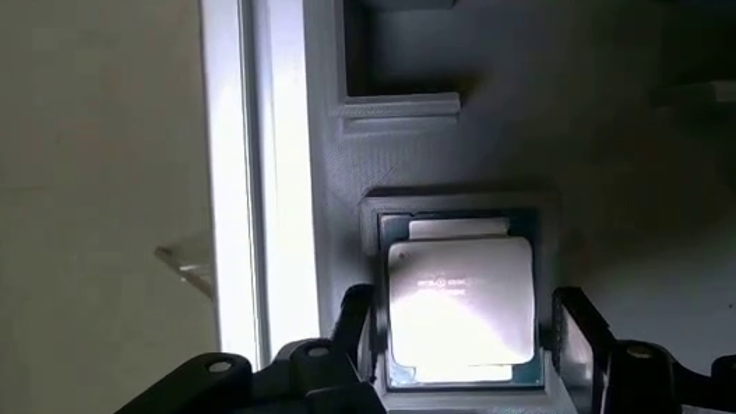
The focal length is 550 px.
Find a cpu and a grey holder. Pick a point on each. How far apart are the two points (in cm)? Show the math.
Cpu: pixel (461, 309), depth ≈ 15.8 cm
Grey holder: pixel (553, 112), depth ≈ 16.9 cm
Gap across the image ≈ 6.4 cm
Depth gap = 16.9 − 15.8 = 1.1 cm
Distance = √(gap across the image² + depth gap²) = √(6.4² + 1.1²) = 6.5 cm
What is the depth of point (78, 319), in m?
1.029
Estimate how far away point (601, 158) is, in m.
0.169
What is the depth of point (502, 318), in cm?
15.7
